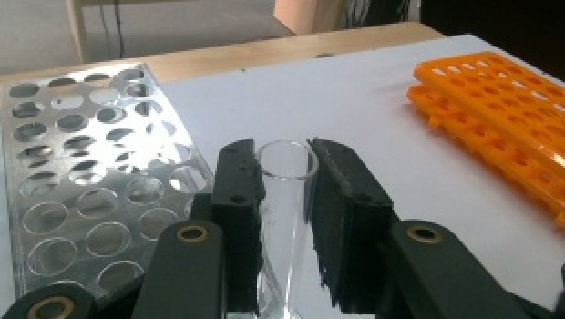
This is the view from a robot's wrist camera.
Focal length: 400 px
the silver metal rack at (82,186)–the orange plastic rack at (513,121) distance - 14 in.
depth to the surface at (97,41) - 60 in.
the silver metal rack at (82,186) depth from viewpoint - 8 in.
